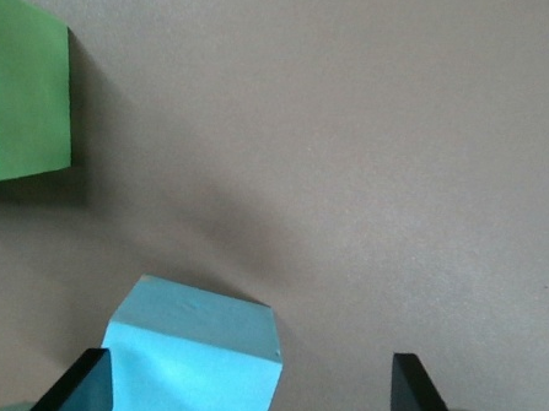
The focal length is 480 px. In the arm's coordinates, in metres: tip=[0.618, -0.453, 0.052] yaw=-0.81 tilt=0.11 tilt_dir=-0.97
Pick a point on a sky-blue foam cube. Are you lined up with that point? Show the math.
Sky-blue foam cube: pixel (194, 388)
Spot straight below the gripper: (252, 376)
Error right in the picture ≈ -0.020 m
Error up in the picture ≈ -0.002 m
Picture right, in the arm's axes = (cos(yaw), sin(yaw)) = (cos(-0.81), sin(-0.81)) = (0.689, -0.724)
Picture up, in the arm's axes = (-sin(yaw), cos(yaw)) = (0.724, 0.689)
Move = error right * picture right + error up * picture up = -0.020 * (0.689, -0.724) + (-0.002) * (0.724, 0.689) = (-0.015, 0.013) m
Target = tip + move = (0.618, -0.453) + (-0.015, 0.013) = (0.603, -0.440) m
Distance to move = sqrt((-0.015)^2 + 0.013^2) = 0.01985 m
Lined up (within 0.02 m)? 0.01985 < 0.02, so yes
